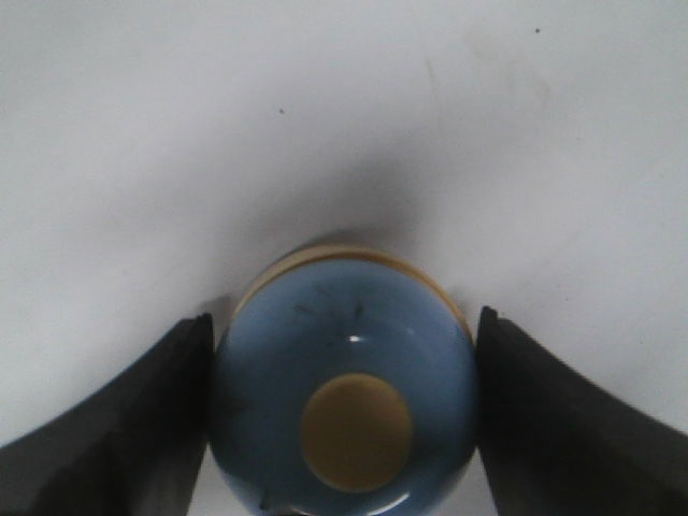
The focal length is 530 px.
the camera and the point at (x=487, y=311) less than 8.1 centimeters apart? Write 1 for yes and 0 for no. 0
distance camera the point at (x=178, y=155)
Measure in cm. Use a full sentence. From where the picture was taken, the point at (x=178, y=155) is about 14.2 centimeters away.
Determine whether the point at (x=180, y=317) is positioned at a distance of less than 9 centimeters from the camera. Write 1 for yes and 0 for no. 0
